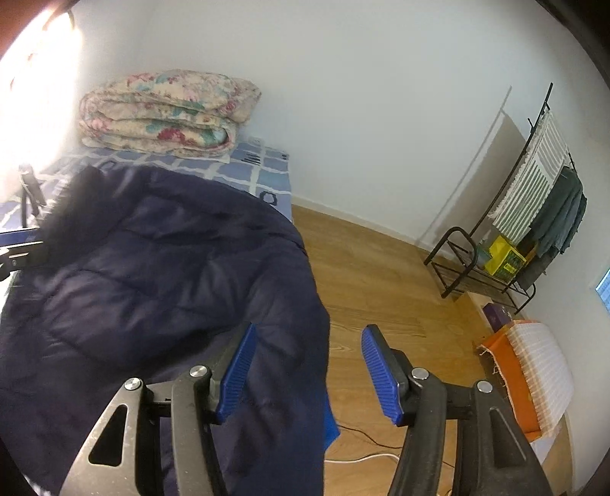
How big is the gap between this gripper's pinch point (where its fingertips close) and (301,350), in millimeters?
48

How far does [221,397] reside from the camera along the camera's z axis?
6.0 centimetres

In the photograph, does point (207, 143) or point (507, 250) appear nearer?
point (207, 143)

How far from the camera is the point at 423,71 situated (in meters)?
0.866

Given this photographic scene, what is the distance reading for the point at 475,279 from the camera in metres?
1.469

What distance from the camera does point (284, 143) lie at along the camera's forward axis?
1.130 m

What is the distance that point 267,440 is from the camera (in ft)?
0.345

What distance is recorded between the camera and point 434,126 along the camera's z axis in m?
1.067

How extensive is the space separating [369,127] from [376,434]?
1.340 meters

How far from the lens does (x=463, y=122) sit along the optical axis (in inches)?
40.44

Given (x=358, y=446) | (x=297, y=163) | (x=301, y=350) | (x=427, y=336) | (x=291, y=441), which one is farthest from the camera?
(x=297, y=163)

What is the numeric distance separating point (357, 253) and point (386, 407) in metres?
1.174

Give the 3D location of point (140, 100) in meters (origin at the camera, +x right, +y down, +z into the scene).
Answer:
(-0.564, -0.528, 0.506)

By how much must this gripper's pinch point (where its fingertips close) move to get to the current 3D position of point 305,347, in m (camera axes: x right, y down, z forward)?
(-0.003, 0.031, 0.039)

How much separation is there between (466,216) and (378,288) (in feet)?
3.391

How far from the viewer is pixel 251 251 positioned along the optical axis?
21.9cm

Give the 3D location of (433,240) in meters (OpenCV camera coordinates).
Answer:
(0.940, -0.124, 1.578)

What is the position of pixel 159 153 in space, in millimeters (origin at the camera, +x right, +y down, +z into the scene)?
(-530, -372, 663)

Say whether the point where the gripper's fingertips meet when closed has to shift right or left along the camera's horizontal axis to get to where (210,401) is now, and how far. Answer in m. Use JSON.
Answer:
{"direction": "left", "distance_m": 0.032}

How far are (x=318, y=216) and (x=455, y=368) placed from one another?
3.550 ft

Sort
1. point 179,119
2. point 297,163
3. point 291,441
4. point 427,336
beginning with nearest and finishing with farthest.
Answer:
point 291,441
point 179,119
point 427,336
point 297,163

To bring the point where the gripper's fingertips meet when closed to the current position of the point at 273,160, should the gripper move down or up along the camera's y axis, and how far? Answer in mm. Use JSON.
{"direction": "up", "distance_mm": 472}

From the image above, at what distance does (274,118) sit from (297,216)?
1.787ft

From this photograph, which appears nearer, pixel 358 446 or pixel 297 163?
pixel 358 446

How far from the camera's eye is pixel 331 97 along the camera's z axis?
0.983 m

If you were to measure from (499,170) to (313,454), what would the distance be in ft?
6.289

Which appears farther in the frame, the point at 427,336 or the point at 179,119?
the point at 427,336
